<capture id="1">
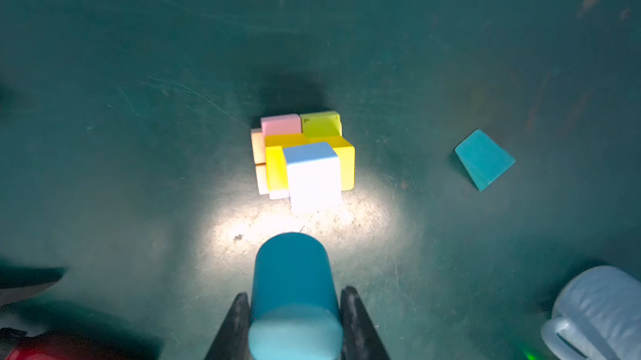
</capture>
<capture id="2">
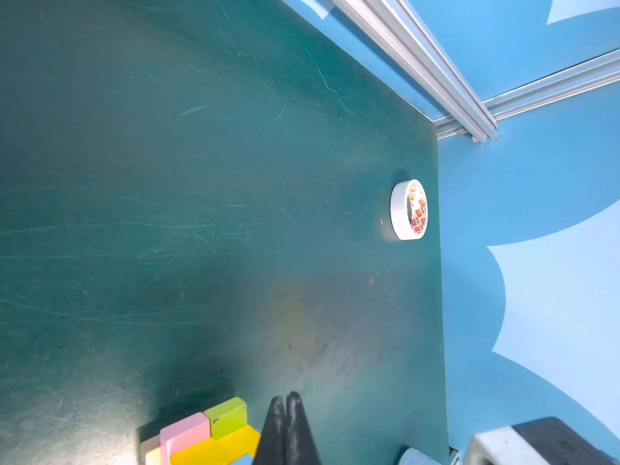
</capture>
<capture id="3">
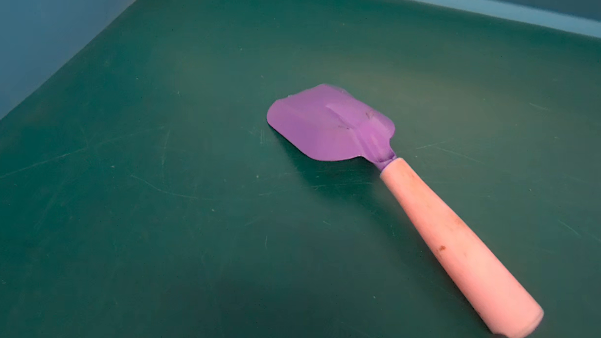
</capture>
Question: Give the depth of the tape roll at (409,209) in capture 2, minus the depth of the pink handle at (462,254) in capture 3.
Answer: 26.7 centimetres

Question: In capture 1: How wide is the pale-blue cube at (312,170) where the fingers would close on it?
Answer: Approximately 3.2 centimetres

